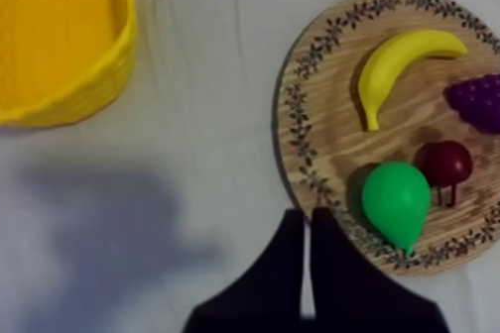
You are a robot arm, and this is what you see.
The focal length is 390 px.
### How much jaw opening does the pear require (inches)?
Probably around 2.6 inches.

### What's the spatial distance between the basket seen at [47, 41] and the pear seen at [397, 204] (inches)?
It's about 16.0 inches.

